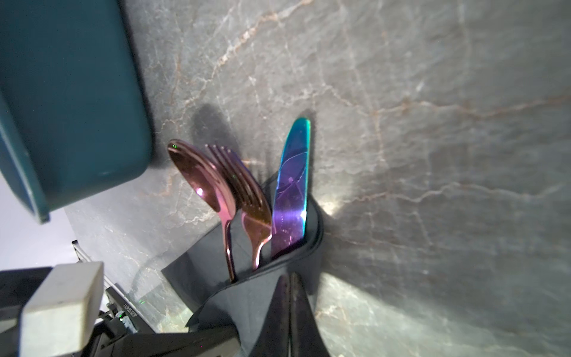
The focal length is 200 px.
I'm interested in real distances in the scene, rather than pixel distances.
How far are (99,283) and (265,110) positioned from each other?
0.432 ft

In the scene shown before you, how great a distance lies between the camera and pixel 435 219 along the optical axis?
0.069m

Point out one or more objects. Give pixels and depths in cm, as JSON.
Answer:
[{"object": "utensils", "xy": [247, 201], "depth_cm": 10.8}, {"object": "teal tub", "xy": [62, 92], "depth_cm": 10.3}]

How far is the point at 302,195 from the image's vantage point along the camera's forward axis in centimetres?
8.8

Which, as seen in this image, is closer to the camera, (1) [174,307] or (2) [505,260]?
(2) [505,260]

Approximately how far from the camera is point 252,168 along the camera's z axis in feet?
0.352

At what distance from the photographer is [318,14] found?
0.070 metres

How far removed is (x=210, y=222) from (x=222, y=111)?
77 mm

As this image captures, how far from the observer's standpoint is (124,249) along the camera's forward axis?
28.4 centimetres

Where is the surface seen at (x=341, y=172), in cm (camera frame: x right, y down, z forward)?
(2.2, 0.0, 8.2)

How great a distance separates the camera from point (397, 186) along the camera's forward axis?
0.073 meters

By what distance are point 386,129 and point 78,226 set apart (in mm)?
606

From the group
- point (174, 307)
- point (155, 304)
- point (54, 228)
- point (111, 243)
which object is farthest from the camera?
point (54, 228)

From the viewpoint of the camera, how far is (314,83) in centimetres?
7.8

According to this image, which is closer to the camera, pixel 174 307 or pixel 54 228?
pixel 174 307

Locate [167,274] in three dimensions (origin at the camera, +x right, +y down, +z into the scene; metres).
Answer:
(-0.122, 0.097, 0.201)

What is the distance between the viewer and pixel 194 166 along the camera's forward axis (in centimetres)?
10.4

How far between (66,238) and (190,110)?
26.71 inches
